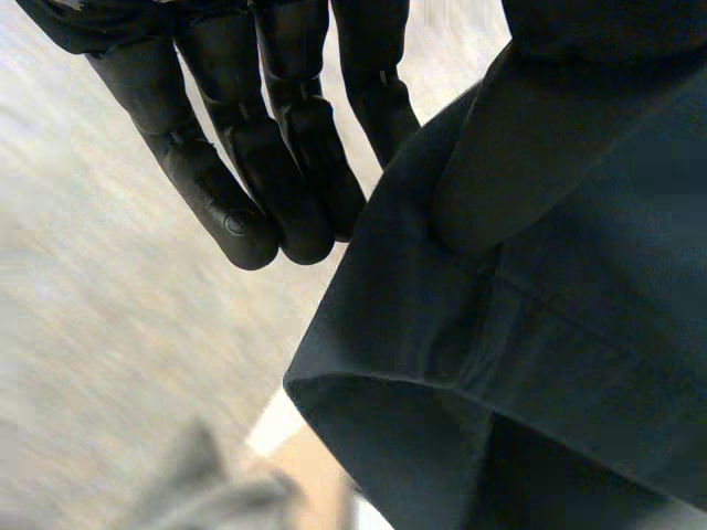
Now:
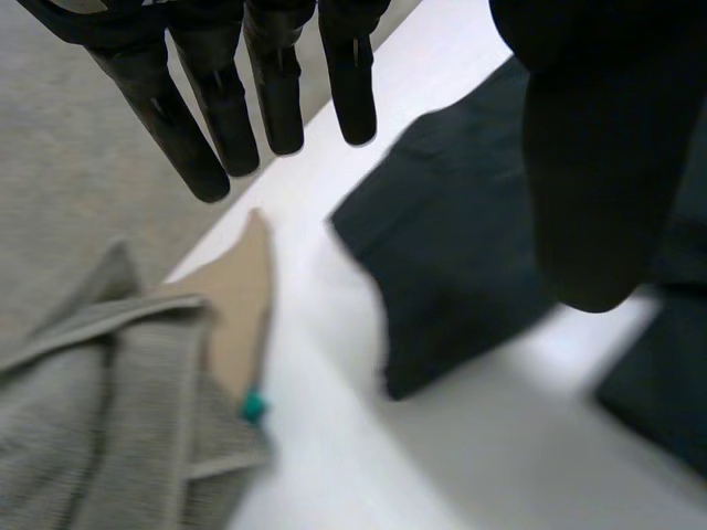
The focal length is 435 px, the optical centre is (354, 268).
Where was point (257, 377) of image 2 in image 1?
out of view
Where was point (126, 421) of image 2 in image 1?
out of view
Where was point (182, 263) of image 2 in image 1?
[264, 423]
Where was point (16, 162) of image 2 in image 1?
[114, 351]
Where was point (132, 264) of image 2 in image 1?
[212, 441]
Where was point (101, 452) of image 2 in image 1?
out of view
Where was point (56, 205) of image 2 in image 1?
[147, 385]
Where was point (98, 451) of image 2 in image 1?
out of view
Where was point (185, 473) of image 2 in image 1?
out of view
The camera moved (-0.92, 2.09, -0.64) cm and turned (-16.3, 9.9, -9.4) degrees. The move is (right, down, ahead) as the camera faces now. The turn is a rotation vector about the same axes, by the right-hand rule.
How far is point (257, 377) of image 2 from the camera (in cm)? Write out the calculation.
In image 1: out of view, so can't triangulate
Estimated depth ≈ 36.5 cm
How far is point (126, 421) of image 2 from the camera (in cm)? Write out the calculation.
In image 1: out of view, so can't triangulate
Estimated depth ≈ 28.2 cm
